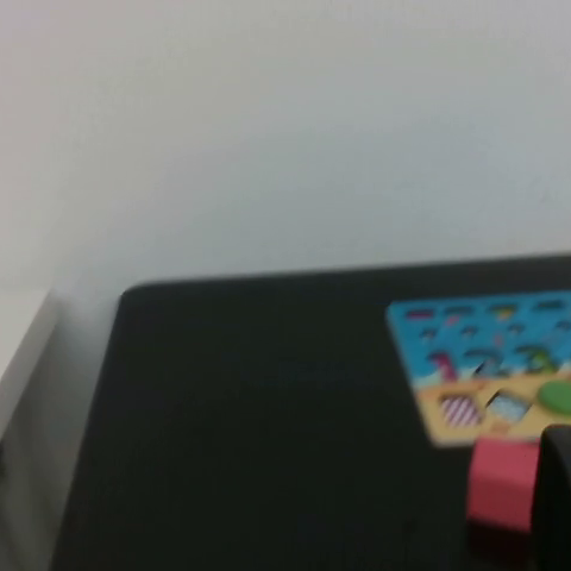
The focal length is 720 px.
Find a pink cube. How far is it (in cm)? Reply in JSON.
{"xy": [502, 466], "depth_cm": 42.6}
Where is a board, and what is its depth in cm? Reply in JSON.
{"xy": [500, 365], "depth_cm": 57.7}
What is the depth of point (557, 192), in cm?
72.2
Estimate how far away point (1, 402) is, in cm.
55.2
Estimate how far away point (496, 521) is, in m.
0.43
